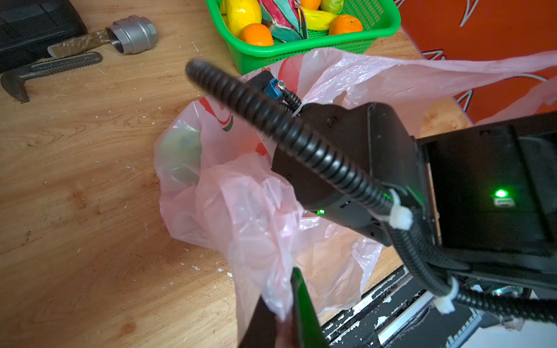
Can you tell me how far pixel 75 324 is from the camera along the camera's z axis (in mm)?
223

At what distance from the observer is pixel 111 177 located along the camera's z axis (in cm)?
27.8

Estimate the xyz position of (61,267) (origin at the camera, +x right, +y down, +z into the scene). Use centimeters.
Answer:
(-26.6, 11.2, 23.5)

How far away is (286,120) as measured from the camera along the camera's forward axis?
60mm

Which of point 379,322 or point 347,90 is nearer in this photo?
point 347,90

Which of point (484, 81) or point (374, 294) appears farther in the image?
point (374, 294)

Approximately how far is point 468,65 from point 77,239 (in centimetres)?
43.0

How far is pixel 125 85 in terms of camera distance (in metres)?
0.325

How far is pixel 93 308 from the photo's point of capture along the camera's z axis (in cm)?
23.0

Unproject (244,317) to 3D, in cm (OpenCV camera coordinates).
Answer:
(-1.5, 5.5, 7.7)

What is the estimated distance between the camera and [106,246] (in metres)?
0.251

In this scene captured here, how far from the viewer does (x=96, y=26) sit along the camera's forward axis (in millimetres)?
348

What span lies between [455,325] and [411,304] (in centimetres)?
8.0

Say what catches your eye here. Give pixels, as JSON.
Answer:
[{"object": "green fruit", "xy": [181, 157]}]

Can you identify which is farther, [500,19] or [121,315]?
[500,19]

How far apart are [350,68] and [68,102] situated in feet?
1.331

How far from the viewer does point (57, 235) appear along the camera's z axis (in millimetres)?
244

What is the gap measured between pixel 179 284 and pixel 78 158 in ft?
0.723
